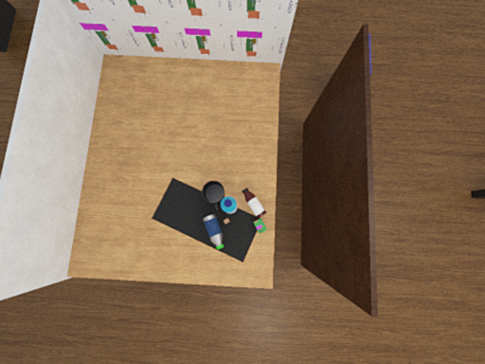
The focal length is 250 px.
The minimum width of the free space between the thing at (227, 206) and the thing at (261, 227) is 9.2 centimetres.
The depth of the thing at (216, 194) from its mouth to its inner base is 7.6 centimetres.
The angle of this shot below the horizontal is 80°.
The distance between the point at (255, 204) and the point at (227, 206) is 17.7 centimetres.
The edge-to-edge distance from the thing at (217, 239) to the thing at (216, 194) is 1.6 centimetres.
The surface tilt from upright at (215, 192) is 90°.
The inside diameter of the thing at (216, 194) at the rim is 9.2 centimetres.
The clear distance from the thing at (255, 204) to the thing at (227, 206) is 4.0 centimetres.
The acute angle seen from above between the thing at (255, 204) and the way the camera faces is 34°.
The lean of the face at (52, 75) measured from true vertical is 0°.
